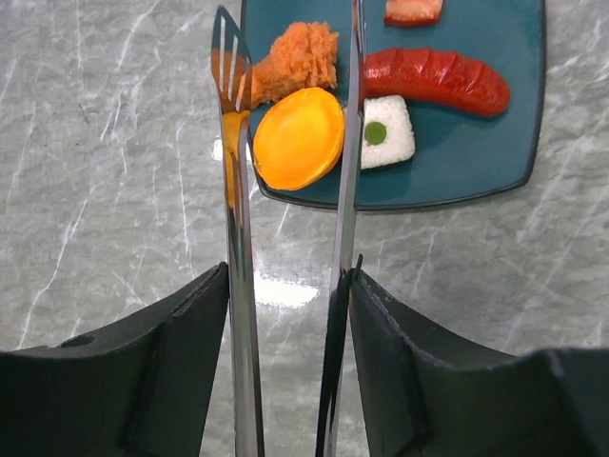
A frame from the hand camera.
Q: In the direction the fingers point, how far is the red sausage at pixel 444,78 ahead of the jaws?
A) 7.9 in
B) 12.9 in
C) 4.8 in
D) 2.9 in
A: C
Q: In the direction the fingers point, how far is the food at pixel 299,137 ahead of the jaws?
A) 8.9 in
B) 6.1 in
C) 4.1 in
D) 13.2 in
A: C
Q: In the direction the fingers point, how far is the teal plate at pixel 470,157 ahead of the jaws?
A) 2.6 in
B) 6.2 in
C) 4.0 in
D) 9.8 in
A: C
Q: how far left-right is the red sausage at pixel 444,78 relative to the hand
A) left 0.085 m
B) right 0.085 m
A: B
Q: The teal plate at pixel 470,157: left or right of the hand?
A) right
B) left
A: A
